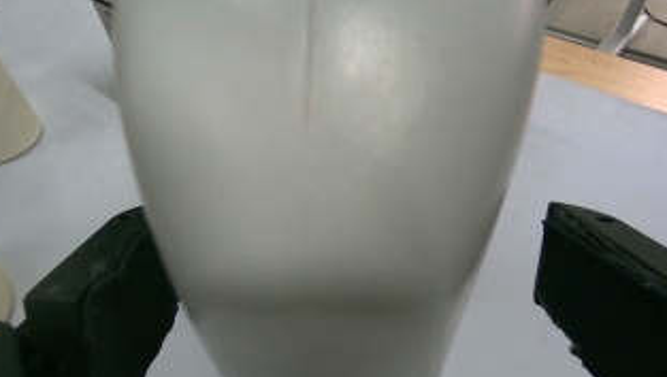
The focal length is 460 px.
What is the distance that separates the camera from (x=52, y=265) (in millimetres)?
258

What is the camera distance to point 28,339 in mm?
63

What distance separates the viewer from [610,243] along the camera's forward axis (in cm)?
8.0

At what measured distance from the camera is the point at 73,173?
30.7 cm

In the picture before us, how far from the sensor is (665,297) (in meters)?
0.07

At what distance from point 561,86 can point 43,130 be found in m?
0.39

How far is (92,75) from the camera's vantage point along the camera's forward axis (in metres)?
0.38

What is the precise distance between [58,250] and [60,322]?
0.783 feet

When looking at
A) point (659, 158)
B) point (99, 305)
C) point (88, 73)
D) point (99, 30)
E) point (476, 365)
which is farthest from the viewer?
point (99, 30)

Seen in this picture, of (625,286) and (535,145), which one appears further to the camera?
(535,145)

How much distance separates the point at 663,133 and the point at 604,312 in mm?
302

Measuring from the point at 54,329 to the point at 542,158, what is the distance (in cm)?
30.0

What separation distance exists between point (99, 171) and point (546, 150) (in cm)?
29.9

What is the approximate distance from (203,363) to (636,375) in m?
0.19

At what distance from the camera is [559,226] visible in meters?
0.09

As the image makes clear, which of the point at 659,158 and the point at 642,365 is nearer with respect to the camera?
the point at 642,365

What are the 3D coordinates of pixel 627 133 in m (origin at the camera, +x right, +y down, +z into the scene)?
(0.198, -0.037, 0.318)

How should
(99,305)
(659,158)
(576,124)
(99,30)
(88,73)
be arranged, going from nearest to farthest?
(99,305) < (659,158) < (576,124) < (88,73) < (99,30)

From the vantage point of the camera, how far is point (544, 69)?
40.0cm

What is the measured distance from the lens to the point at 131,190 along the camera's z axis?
29.5cm

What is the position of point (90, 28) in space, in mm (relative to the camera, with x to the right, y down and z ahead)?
(-233, -153, 437)

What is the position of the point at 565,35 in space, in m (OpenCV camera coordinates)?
(0.767, -0.508, 1.566)

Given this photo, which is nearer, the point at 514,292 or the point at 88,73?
the point at 514,292
